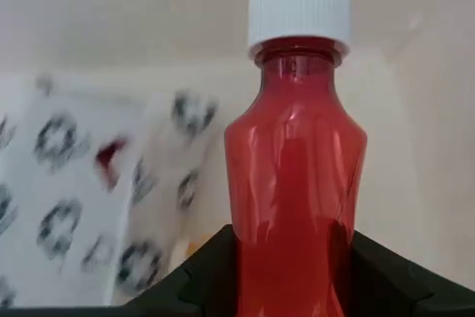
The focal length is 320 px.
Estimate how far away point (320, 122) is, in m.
0.082
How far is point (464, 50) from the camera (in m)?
0.213
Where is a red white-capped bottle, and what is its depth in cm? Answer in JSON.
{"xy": [294, 185], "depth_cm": 8.1}
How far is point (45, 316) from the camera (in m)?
0.035
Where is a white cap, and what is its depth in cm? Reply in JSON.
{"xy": [299, 20], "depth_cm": 8.1}
